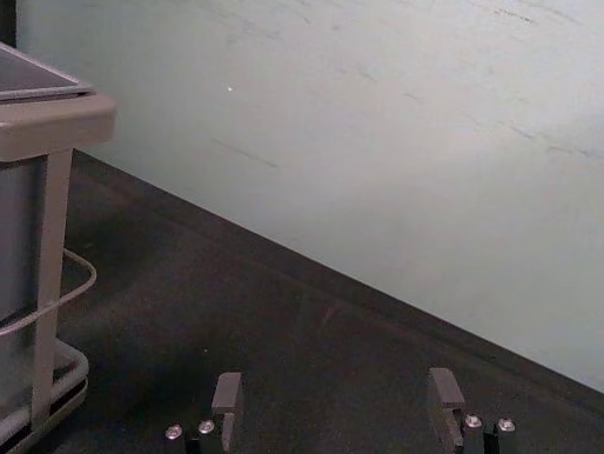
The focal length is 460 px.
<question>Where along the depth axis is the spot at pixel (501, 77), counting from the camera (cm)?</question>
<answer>approximately 59.1 centimetres</answer>
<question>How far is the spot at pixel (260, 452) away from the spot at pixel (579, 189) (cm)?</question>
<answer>approximately 56.2 centimetres</answer>
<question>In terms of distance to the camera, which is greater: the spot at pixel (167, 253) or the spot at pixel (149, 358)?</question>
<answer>the spot at pixel (167, 253)</answer>
